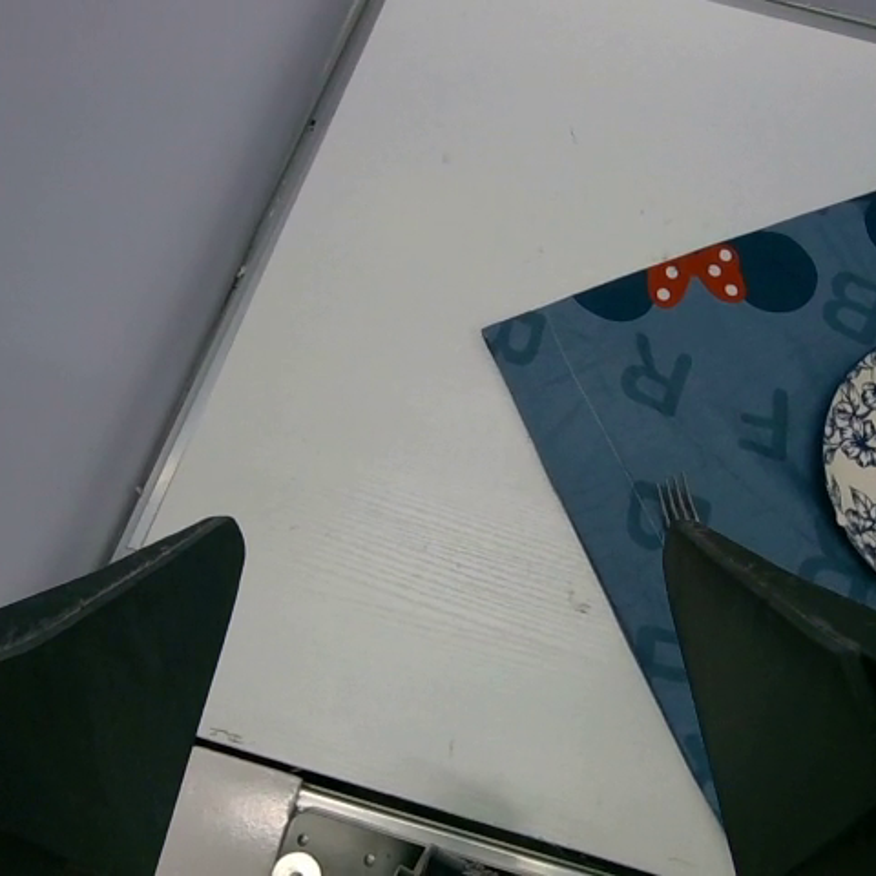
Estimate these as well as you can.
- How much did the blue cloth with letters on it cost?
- I can't tell from a photo.
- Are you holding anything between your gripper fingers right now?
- No, my fingers are open with nothing gripped between them.
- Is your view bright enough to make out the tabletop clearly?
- Yes, it's clearly lit.
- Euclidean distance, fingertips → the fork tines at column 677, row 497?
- 363 mm
